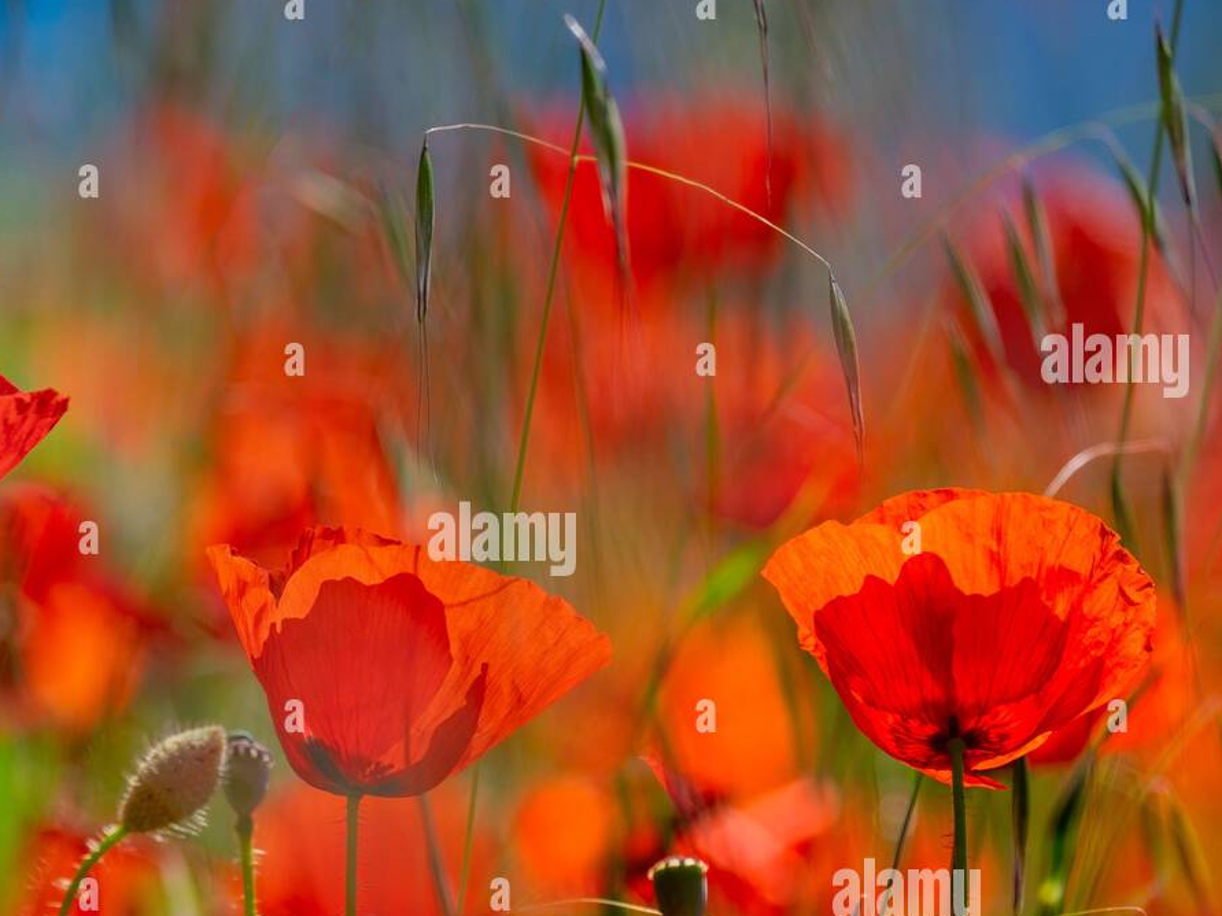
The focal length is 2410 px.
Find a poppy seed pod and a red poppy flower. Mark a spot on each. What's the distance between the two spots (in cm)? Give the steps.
Poppy seed pod: at (174, 782), depth ≈ 37.9 cm
Red poppy flower: at (399, 657), depth ≈ 37.2 cm
Offset across the image ≈ 4.1 cm
Depth offset = 37.9 - 37.2 = 0.7 cm
Distance = √(offset across the image² + depth offset²) = √(4.1² + 0.7²) = 4.2 cm
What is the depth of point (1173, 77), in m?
0.436
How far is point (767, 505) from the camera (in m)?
0.449
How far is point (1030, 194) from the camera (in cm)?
45.0
